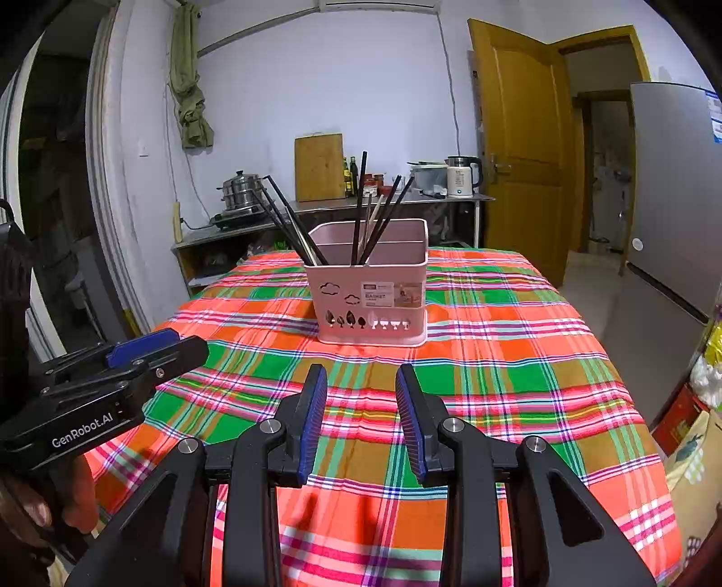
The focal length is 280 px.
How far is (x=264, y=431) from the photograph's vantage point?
74 mm

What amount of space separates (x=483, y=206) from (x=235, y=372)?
1.658 m

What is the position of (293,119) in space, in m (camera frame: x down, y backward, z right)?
(-1.202, -1.501, -0.431)

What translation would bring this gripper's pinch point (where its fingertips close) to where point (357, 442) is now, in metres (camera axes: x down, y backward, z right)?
(0.089, -0.100, -0.002)

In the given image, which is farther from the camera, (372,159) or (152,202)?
(372,159)

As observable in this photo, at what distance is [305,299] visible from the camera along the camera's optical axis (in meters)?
0.474

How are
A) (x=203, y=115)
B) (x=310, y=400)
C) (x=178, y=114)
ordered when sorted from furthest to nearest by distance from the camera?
(x=203, y=115), (x=178, y=114), (x=310, y=400)

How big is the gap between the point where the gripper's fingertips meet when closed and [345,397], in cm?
16.6

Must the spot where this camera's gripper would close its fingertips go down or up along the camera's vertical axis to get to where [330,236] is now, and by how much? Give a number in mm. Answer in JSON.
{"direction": "up", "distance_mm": 133}

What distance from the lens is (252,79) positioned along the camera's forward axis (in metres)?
1.312

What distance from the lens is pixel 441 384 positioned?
281 millimetres

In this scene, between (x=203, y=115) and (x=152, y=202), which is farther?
(x=203, y=115)

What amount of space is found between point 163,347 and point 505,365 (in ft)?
1.070

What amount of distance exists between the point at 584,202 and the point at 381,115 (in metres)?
2.545

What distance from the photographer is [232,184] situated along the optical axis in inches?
53.57

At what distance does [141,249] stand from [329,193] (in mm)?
1178

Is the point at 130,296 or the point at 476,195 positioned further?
the point at 476,195

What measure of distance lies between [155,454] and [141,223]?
132.0 centimetres

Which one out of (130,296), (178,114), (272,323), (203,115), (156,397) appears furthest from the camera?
(203,115)

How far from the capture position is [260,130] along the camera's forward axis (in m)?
1.504

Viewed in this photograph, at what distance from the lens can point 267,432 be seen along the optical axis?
2.93 inches

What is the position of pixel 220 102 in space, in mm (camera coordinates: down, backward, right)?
(-1371, -1351, -941)

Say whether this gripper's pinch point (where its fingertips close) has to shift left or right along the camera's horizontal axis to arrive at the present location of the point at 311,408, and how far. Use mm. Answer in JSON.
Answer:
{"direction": "left", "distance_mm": 18}

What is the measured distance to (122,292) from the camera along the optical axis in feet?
3.540

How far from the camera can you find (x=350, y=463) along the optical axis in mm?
210

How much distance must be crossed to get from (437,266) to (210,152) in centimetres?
179.5

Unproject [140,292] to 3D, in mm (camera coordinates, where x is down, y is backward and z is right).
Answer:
(-55, -1093, -1114)
